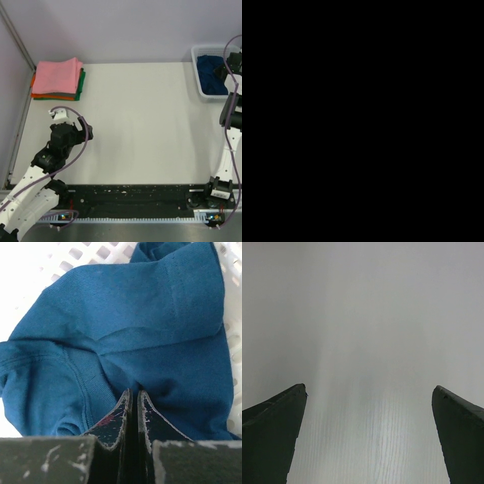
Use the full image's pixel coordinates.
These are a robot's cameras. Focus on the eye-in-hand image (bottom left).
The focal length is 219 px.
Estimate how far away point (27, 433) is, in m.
0.159
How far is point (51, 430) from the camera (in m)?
0.156
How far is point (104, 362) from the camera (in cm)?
14.7
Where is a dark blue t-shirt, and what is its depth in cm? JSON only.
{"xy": [130, 328], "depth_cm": 13.0}
